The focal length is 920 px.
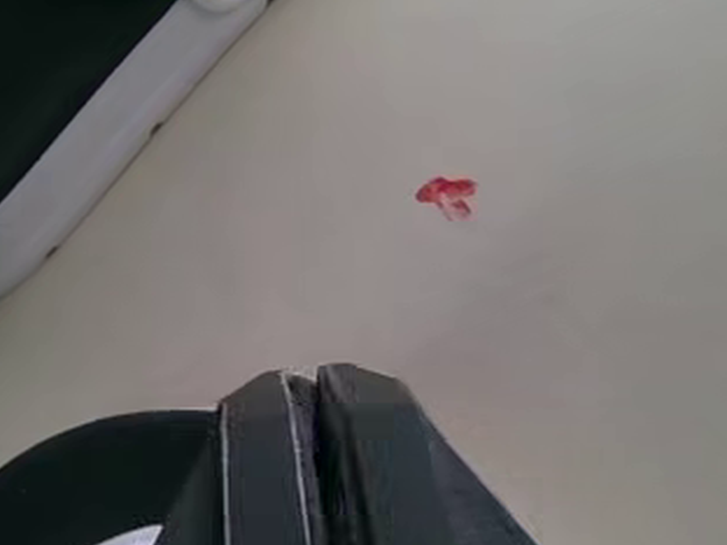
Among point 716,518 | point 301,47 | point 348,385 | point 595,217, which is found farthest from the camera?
point 301,47

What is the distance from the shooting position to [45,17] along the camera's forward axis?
0.821ft

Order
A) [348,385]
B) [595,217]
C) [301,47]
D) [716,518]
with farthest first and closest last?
[301,47] → [595,217] → [716,518] → [348,385]

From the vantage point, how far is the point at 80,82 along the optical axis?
0.232 metres

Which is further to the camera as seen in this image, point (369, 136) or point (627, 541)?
point (369, 136)

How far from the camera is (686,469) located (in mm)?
154

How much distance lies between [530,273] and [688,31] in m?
0.065

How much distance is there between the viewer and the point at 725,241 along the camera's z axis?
0.569ft

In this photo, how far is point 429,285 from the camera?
0.191 metres

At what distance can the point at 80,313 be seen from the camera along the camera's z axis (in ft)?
0.734

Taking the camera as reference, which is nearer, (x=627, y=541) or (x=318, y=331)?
(x=627, y=541)

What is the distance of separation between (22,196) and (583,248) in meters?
0.139

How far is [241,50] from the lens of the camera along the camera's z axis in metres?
0.254

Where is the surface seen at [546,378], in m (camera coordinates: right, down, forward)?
(0.033, 0.020, 0.171)

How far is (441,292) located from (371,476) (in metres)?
0.119

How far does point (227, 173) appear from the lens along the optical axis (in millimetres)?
231

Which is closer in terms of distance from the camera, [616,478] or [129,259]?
[616,478]

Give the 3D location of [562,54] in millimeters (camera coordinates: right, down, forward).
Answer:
(43, -48, 212)

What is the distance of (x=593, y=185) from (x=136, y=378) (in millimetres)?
108

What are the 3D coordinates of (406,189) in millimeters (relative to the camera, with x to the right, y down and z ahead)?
(9, -18, 208)

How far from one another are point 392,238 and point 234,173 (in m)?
0.052

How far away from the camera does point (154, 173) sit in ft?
0.792

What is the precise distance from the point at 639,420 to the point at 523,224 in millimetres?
48
